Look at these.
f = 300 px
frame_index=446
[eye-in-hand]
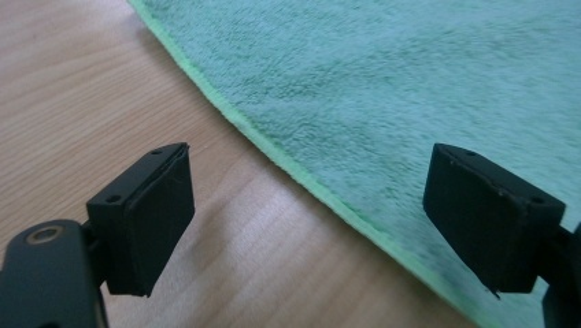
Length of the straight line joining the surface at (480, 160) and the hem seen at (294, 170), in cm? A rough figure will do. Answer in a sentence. The vector from the surface at (480, 160) to the hem seen at (294, 170) has a length of 6 cm.
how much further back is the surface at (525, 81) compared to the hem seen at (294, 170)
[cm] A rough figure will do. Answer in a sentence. The camera's distance to the surface at (525, 81) is greater than its distance to the hem seen at (294, 170) by 3 cm.
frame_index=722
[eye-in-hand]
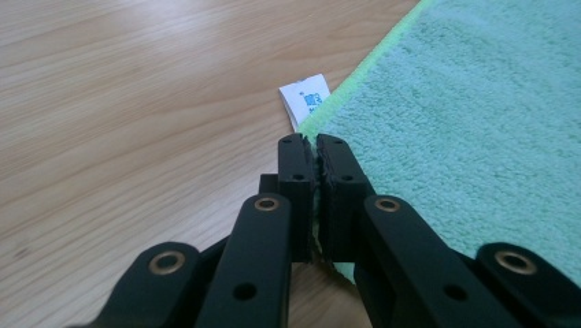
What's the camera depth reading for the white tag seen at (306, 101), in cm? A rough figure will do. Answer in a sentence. From the lens, the white tag seen at (306, 101) is about 13 cm away.
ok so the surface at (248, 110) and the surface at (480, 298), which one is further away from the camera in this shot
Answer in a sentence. In terms of distance to the camera, between the surface at (248, 110) and the surface at (480, 298) the larger belongs to the surface at (248, 110).
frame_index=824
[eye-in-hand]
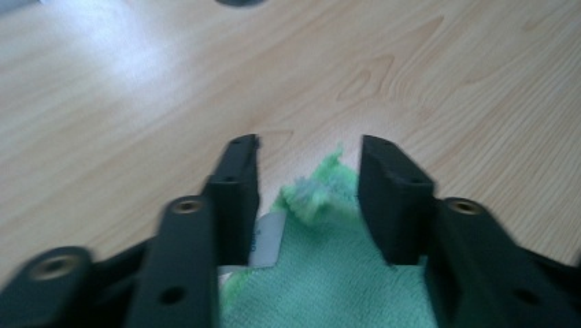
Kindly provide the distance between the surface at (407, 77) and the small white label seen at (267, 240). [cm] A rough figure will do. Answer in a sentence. The vector from the surface at (407, 77) to the small white label seen at (267, 240) has a length of 15 cm.
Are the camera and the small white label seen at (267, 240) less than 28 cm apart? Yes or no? yes
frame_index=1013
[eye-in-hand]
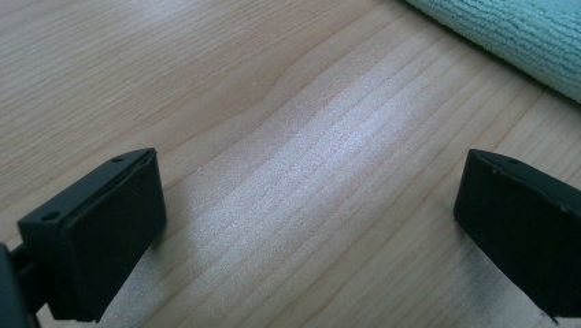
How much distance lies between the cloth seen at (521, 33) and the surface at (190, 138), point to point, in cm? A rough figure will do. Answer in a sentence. The segment joining the cloth seen at (521, 33) and the surface at (190, 138) has a length of 13 cm.
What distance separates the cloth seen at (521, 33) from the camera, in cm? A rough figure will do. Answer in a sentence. The estimated depth of the cloth seen at (521, 33) from the camera is 11 cm.
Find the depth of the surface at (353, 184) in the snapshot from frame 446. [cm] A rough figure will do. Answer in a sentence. The camera sees the surface at (353, 184) in the snapshot from frame 446 at a depth of 11 cm.
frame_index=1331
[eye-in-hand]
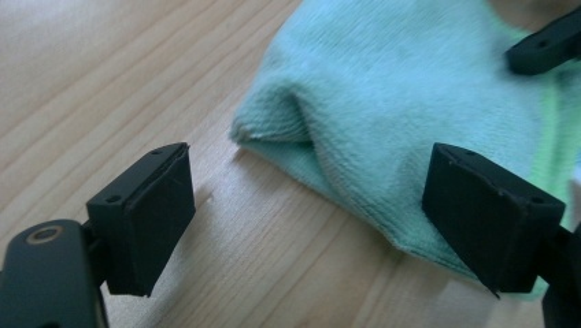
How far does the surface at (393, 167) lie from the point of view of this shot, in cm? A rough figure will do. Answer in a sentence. Relative to the camera, the surface at (393, 167) sits at a depth of 9 cm.
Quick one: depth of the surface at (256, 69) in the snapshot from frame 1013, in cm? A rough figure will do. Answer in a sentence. The camera sees the surface at (256, 69) in the snapshot from frame 1013 at a depth of 12 cm.
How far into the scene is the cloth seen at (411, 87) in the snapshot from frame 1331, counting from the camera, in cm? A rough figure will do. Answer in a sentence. From where the picture was taken, the cloth seen at (411, 87) in the snapshot from frame 1331 is about 11 cm away.
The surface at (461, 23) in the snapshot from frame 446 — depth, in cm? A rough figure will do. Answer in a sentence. The camera sees the surface at (461, 23) in the snapshot from frame 446 at a depth of 16 cm.
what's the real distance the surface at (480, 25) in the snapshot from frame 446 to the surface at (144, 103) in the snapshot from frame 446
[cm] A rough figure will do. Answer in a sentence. Between the surface at (480, 25) in the snapshot from frame 446 and the surface at (144, 103) in the snapshot from frame 446, the distance is 18 cm.
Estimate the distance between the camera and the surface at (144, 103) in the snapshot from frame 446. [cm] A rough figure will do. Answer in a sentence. In camera coordinates, the surface at (144, 103) in the snapshot from frame 446 has a depth of 14 cm.
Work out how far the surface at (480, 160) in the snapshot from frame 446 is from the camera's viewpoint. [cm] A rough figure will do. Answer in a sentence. Looking through the camera, the surface at (480, 160) in the snapshot from frame 446 is about 8 cm away.
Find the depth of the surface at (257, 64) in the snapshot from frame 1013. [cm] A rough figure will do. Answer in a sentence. The depth of the surface at (257, 64) in the snapshot from frame 1013 is 12 cm.
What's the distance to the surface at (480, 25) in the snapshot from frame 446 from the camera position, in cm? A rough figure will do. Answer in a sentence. The surface at (480, 25) in the snapshot from frame 446 has a depth from the camera of 16 cm.
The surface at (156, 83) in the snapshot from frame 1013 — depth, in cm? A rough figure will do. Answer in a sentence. Along the camera's viewing axis, the surface at (156, 83) in the snapshot from frame 1013 is 12 cm out.
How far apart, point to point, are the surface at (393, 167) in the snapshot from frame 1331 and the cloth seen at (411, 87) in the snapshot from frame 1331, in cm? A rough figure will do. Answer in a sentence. The surface at (393, 167) in the snapshot from frame 1331 and the cloth seen at (411, 87) in the snapshot from frame 1331 sit about 3 cm from each other.
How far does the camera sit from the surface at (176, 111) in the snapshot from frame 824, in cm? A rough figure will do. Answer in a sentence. The surface at (176, 111) in the snapshot from frame 824 appears at a camera distance of 17 cm.
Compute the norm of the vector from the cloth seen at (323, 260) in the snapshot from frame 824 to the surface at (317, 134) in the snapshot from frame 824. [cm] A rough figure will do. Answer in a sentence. Measured in 3D, the distance from the cloth seen at (323, 260) in the snapshot from frame 824 to the surface at (317, 134) in the snapshot from frame 824 is 7 cm.
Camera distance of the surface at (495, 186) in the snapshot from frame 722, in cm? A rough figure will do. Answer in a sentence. From where the picture was taken, the surface at (495, 186) in the snapshot from frame 722 is about 11 cm away.
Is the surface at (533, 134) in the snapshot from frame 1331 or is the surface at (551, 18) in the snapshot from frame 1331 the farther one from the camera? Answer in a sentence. Between the surface at (533, 134) in the snapshot from frame 1331 and the surface at (551, 18) in the snapshot from frame 1331, the one lying at greater depth is the surface at (551, 18) in the snapshot from frame 1331.
